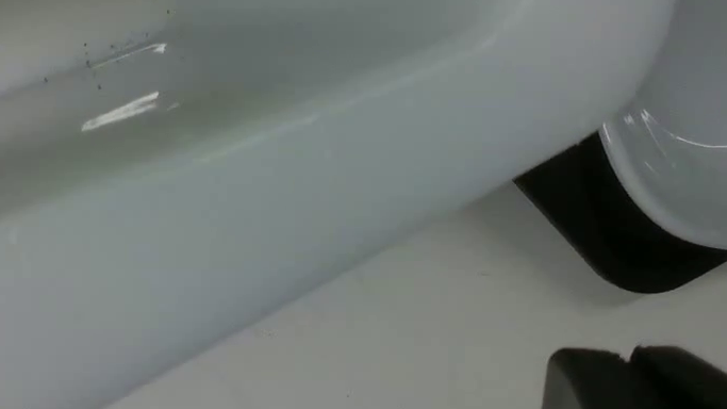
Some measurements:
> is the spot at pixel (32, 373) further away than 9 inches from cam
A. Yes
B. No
B
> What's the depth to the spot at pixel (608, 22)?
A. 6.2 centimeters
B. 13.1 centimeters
B
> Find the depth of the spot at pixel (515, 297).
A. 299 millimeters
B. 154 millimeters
A
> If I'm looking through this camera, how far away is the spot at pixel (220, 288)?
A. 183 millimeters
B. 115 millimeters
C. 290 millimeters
B
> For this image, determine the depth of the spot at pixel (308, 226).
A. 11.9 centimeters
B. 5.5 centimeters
A
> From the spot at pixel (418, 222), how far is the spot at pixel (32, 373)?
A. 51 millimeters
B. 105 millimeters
A
